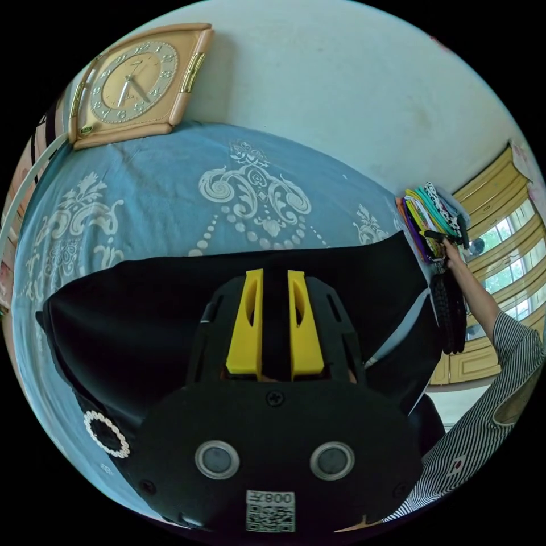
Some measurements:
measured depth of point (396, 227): 77.0 centimetres.
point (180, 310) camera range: 21.7 centimetres.
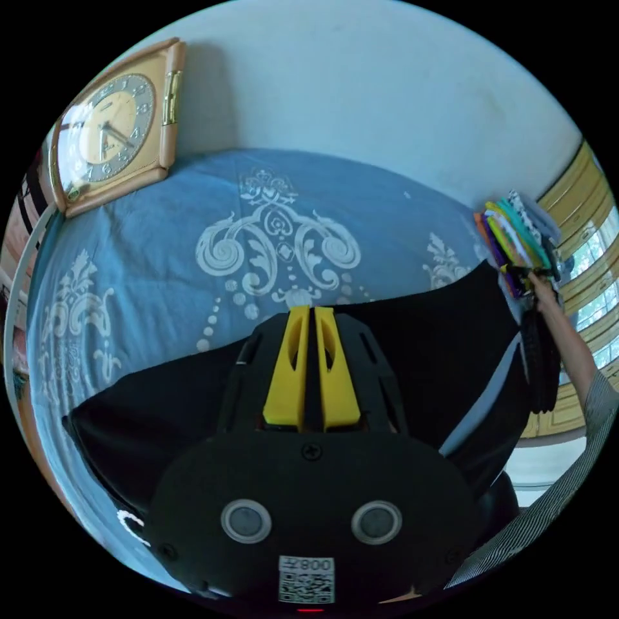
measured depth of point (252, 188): 35.5 centimetres.
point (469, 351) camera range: 35.9 centimetres.
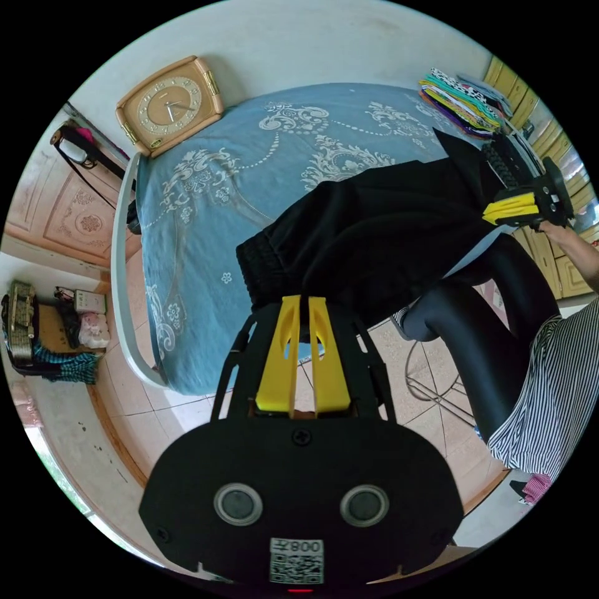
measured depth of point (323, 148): 48.1 centimetres.
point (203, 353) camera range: 43.1 centimetres.
